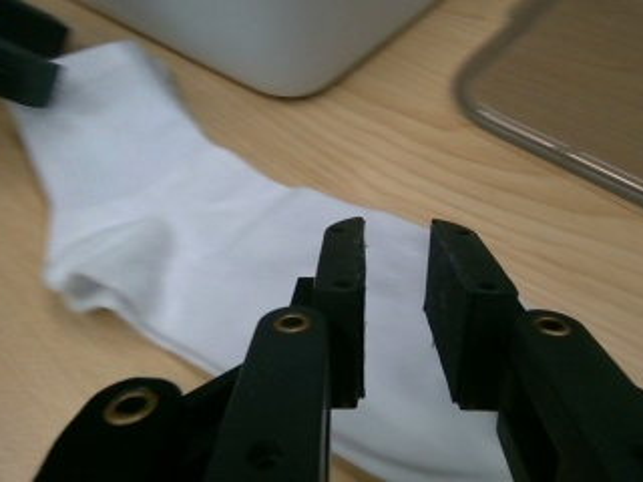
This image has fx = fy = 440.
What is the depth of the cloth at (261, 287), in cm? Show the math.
Actual size ≈ 8.5 cm
Edges: (208, 371), (321, 195)
Size in pixels = √((321 − 208)² + (371 − 195)²) = 209 px
Distance = focal length × actual size ÷ size in pixels = 440 × 8.5 ÷ 209 = 17.9 cm
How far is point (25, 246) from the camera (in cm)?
19.0
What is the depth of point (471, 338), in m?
0.075
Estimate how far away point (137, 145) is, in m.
0.212
